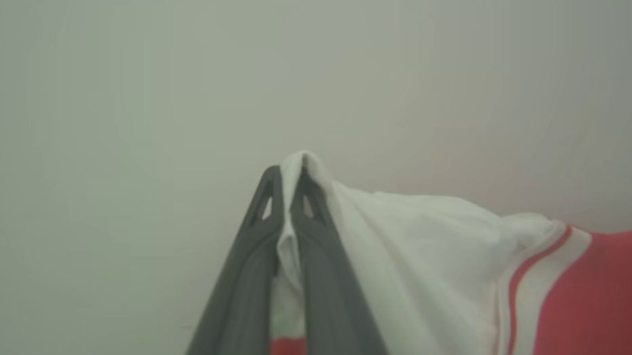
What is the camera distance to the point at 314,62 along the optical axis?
25.0cm

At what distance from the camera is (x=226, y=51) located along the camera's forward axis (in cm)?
23.9

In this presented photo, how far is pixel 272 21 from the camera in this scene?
242 millimetres

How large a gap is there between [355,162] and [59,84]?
0.228 metres

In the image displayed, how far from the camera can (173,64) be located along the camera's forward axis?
0.766ft

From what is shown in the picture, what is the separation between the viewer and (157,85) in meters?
0.233

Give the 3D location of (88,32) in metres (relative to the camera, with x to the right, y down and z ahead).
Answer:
(-0.165, -0.104, 0.222)

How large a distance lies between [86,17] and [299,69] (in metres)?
0.159

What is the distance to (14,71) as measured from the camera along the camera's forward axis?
215 millimetres

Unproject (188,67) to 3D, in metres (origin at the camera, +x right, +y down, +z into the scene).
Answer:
(-0.094, -0.081, 0.236)

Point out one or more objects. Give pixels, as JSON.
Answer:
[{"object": "garment", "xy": [615, 310]}]

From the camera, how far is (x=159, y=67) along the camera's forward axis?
232mm

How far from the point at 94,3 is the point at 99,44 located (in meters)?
0.030

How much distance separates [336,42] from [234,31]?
0.078 m

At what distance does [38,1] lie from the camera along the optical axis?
0.702ft
